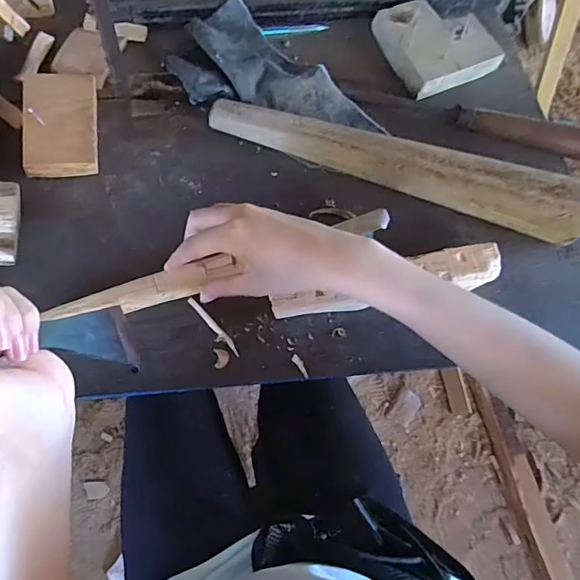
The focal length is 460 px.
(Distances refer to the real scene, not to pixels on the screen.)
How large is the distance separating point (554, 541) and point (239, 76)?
1.17m

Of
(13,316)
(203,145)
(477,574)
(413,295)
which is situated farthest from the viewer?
(477,574)

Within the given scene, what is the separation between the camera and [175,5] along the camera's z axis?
20.25 inches

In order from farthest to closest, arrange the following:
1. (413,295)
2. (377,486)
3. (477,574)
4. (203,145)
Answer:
(477,574)
(377,486)
(203,145)
(413,295)

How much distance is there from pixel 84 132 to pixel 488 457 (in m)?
1.13

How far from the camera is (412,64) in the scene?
20.68 inches

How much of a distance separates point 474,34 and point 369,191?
0.24 meters

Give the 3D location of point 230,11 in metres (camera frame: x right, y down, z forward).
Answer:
(-0.071, -0.313, 0.525)

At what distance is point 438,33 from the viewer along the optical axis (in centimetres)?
54.6

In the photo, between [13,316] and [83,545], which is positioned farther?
[83,545]

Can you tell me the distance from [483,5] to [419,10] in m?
0.10

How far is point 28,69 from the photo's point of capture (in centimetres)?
47.7

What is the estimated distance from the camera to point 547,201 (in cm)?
43.8

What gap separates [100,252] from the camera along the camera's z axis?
40.6 cm

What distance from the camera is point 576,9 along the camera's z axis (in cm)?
117.7

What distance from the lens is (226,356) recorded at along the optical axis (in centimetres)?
38.1

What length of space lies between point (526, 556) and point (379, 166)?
3.437ft

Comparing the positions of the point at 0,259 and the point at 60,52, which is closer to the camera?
the point at 0,259

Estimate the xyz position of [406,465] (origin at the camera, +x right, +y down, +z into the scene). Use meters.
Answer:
(0.270, 0.422, 1.130)

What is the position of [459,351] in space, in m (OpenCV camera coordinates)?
(0.120, 0.046, 0.352)

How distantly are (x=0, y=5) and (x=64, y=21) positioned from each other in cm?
6.9

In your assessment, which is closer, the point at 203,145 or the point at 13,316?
the point at 13,316

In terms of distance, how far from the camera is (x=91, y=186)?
17.03 inches
